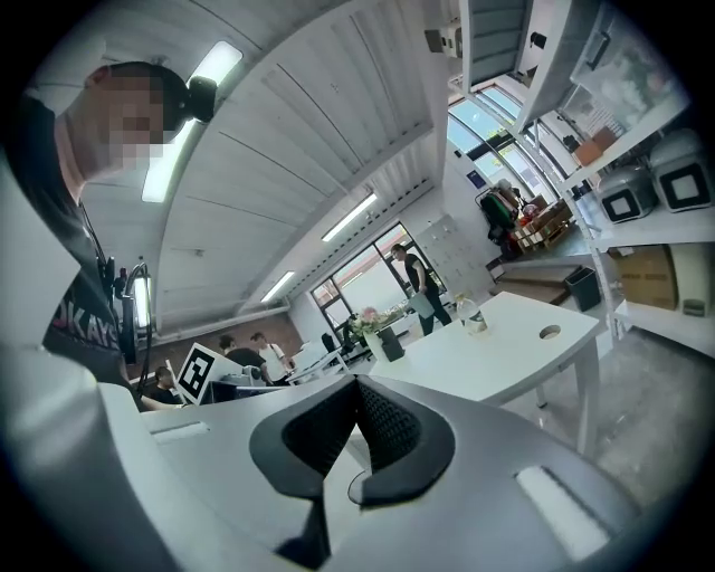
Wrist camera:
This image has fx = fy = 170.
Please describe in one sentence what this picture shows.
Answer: A fisheye view from above a gripper shows a bright indoor workspace with white tables, shelves holding various items, and several people, including one close by on the left whose face is pixelated.
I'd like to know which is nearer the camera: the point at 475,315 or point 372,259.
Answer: The point at 475,315 is nearer.
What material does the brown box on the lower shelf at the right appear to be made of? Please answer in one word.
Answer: Cardboard
